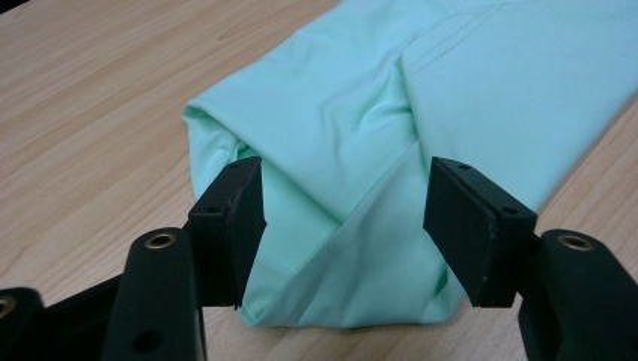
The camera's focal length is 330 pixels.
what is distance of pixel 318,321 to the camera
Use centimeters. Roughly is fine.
roughly 13 centimeters
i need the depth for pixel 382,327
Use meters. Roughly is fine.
roughly 0.13 meters
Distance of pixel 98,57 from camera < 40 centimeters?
yes
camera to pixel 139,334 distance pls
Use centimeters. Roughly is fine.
roughly 5 centimeters
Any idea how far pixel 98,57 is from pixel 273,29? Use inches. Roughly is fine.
roughly 5 inches
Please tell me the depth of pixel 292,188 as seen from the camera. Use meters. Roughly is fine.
roughly 0.16 meters
